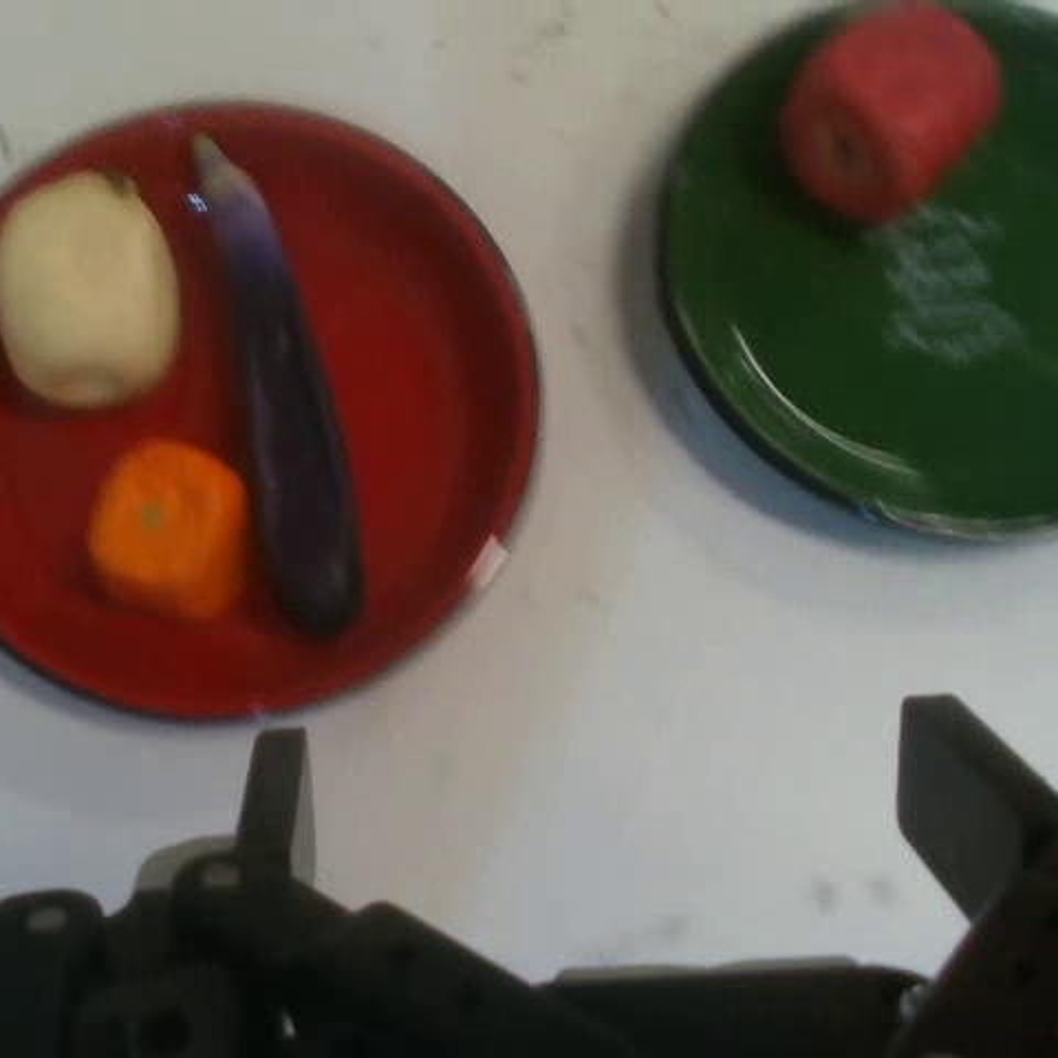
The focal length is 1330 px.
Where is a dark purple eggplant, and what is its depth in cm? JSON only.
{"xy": [281, 441], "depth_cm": 49.7}
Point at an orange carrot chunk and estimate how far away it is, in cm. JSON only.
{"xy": [170, 525], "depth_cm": 47.5}
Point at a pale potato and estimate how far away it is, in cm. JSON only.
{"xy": [84, 292], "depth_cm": 48.4}
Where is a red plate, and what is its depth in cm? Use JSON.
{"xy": [419, 331], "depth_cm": 53.7}
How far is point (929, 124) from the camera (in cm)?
49.7
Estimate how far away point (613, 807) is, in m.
0.491
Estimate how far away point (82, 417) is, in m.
0.536
